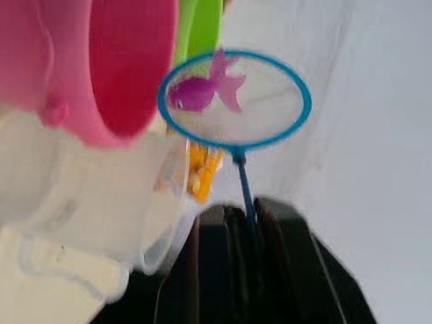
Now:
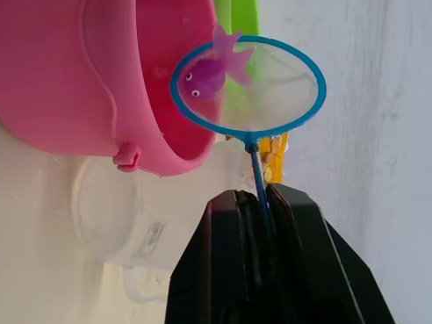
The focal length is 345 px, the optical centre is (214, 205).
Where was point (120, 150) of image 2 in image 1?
moved
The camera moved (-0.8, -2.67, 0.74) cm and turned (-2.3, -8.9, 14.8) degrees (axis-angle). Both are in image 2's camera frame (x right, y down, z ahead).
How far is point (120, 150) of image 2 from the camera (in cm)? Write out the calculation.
In image 1: it moved, so can't triangulate
Depth ≈ 13.7 cm
